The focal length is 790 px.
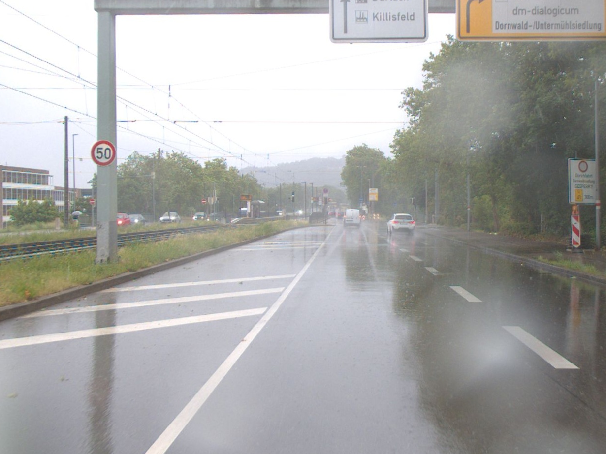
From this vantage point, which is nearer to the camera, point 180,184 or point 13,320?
point 13,320

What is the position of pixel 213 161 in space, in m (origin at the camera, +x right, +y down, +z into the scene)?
(-2.13, -1.50, 19.38)

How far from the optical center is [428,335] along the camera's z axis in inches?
722

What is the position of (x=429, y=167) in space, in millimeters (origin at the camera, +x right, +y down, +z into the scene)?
(2974, -1324, 18490)

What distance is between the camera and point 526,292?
59.2 feet

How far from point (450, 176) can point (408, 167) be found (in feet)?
3.32

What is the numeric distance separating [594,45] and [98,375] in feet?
44.6

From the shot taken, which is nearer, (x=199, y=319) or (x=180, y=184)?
(x=199, y=319)

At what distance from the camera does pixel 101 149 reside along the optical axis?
1904 cm

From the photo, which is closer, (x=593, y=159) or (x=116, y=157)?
(x=116, y=157)

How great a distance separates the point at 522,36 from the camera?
58.5ft

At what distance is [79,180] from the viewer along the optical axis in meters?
18.9

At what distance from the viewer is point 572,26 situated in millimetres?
17745

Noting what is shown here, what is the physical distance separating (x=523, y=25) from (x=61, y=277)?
36.7ft

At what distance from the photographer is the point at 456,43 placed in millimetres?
18118

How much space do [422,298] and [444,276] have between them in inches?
27.9

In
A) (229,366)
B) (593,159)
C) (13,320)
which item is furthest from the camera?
(593,159)

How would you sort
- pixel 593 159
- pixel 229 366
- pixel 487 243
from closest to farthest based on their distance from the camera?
pixel 229 366 → pixel 487 243 → pixel 593 159

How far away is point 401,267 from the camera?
18.4 metres

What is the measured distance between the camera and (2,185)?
727 inches

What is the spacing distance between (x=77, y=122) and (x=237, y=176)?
12.5 feet

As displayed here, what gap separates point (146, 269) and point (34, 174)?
3.24m

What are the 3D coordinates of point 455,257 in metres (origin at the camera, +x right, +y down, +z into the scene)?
(3.56, 0.67, 18.34)
